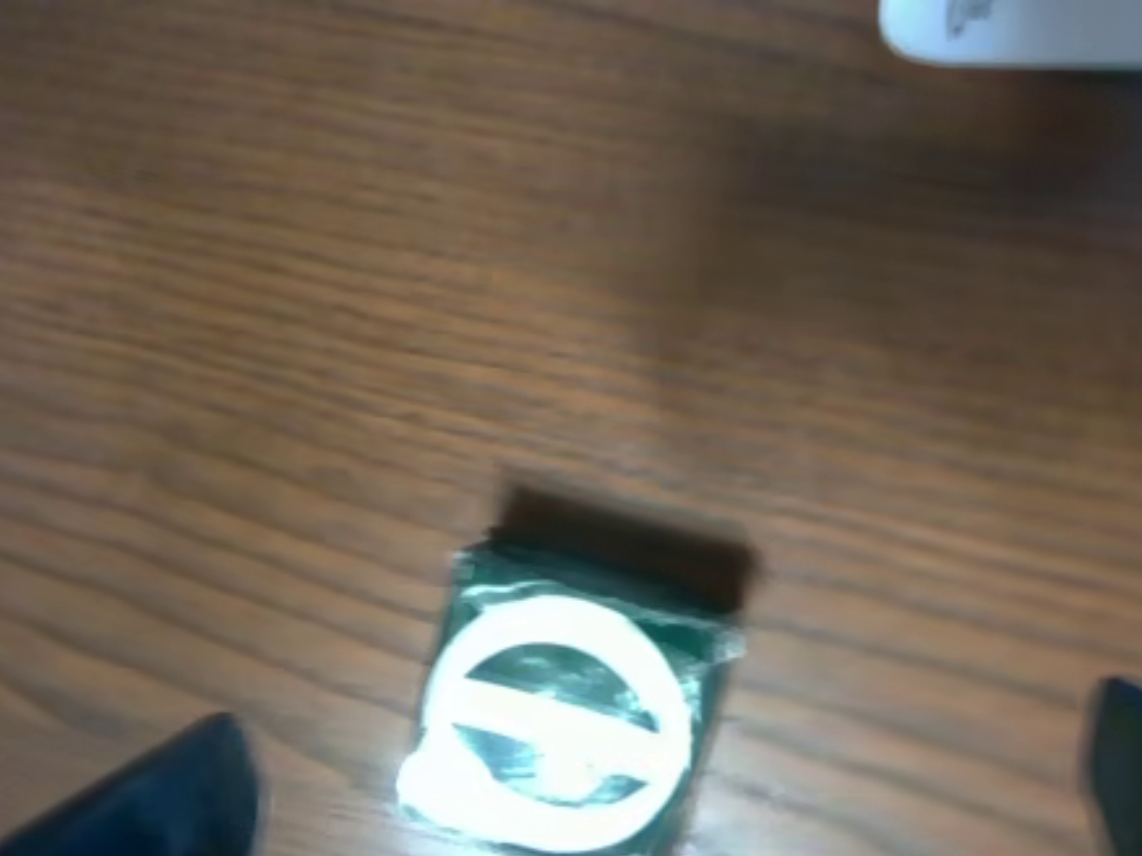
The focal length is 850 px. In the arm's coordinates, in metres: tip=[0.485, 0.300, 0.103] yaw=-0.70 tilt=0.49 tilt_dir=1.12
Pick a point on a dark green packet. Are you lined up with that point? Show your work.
Dark green packet: pixel (582, 549)
Where the gripper would land: (702, 656)
Offset right in the image ≈ -0.032 m
Offset up in the image ≈ 0.020 m
Image right, in the arm's axes = (cos(yaw), sin(yaw)) = (cos(-0.70), sin(-0.70)) = (0.765, -0.644)
Image up, in the arm's axes = (-sin(yaw), cos(yaw)) = (0.644, 0.765)
Move = offset right × image right + offset up × image up = -0.032 × (0.765, -0.644) + 0.020 × (0.644, 0.765) = (-0.012, 0.036) m
Goal = tip + move = (0.485, 0.300) + (-0.012, 0.036) = (0.473, 0.336) m
Distance to move = √((-0.012)² + 0.036²) = 0.038 m
Lined up (within 0.02 m)? 0.038 ≥ 0.02, so no
